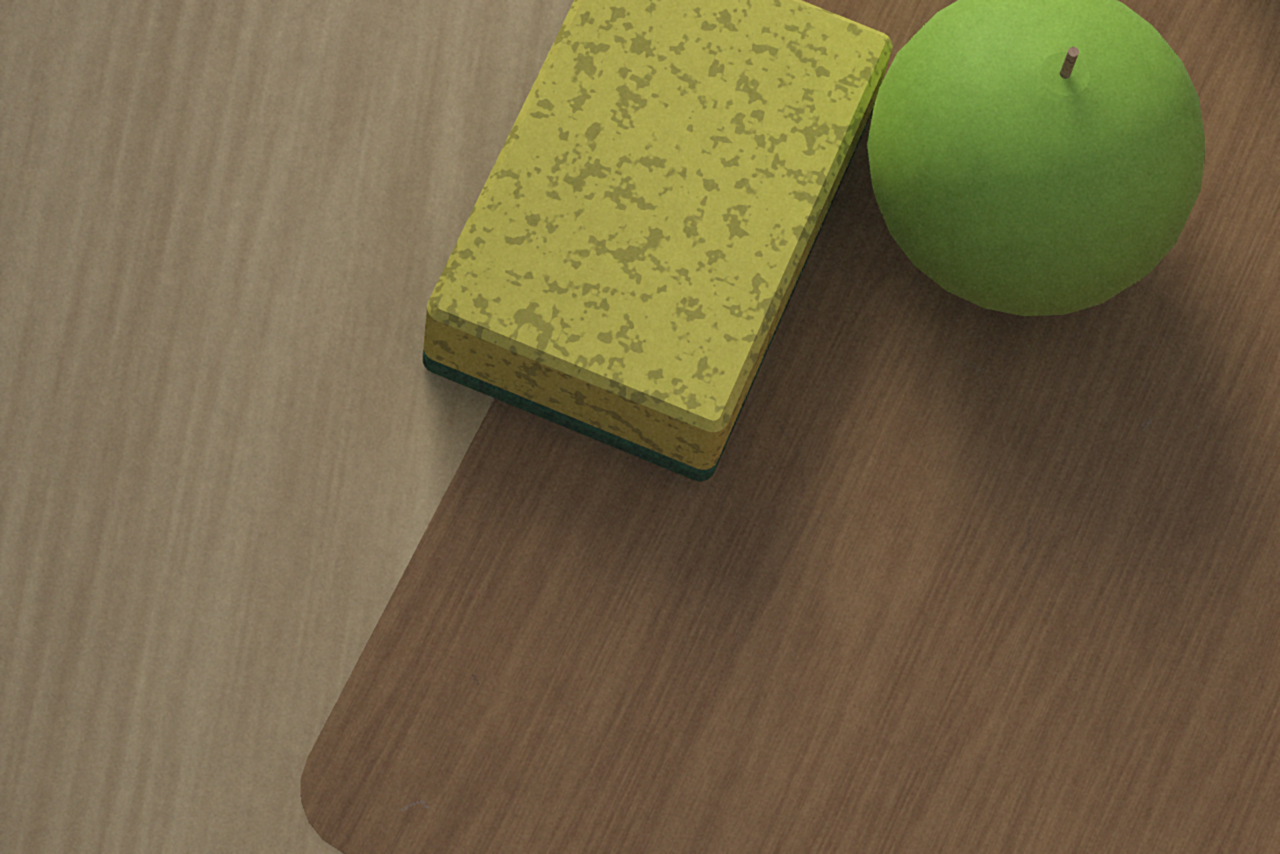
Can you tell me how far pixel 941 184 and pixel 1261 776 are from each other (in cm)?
15.3

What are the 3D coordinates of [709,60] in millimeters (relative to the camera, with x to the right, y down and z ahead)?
(16, -86, 914)

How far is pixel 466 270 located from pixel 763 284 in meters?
0.07

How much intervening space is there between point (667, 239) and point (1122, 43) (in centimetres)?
11.2

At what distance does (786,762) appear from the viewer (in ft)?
2.88

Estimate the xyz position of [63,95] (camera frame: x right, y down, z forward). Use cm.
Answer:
(-13.7, -7.9, 93.1)

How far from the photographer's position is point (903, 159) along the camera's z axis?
2.907 feet

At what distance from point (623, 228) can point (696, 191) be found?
0.02m

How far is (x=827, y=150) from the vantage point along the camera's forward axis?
907 mm

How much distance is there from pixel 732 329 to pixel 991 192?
2.61 inches

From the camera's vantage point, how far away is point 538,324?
88.3 cm

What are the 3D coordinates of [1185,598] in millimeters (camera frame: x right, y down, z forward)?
(126, 40, 904)

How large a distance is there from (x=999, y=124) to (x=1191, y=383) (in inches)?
3.69

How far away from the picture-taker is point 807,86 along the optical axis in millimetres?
914

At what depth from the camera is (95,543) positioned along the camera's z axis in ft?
2.91

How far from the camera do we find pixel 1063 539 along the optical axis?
0.91 metres

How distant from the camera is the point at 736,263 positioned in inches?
35.17

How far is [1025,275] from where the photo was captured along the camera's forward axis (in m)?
0.88
